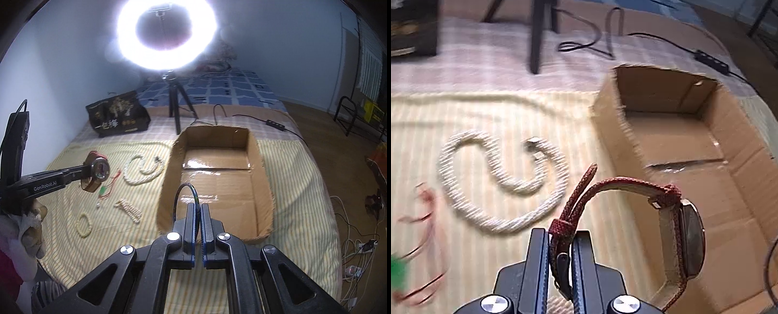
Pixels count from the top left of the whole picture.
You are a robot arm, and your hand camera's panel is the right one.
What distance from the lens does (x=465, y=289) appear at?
21.5cm

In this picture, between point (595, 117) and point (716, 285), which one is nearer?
point (716, 285)

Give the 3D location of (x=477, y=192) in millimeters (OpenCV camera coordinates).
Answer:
(-89, 30, 267)

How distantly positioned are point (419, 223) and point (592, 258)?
0.188 metres

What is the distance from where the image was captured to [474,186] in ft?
0.885

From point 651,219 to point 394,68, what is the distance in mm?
317

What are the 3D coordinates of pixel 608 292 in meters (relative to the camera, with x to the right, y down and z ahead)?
(0.007, 0.037, 0.085)

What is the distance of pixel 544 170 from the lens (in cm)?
30.1

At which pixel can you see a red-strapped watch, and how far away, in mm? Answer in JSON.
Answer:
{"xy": [686, 241], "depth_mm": 122}

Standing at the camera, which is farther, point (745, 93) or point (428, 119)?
point (745, 93)

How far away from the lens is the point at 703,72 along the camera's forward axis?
53.5 cm

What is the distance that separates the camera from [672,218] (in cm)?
12.3

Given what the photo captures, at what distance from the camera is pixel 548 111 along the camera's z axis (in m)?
0.347

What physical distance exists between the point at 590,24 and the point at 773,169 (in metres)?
0.355

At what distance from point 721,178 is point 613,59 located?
0.225 metres

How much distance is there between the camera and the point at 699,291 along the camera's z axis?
0.207 m

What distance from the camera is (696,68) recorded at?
53.2 centimetres
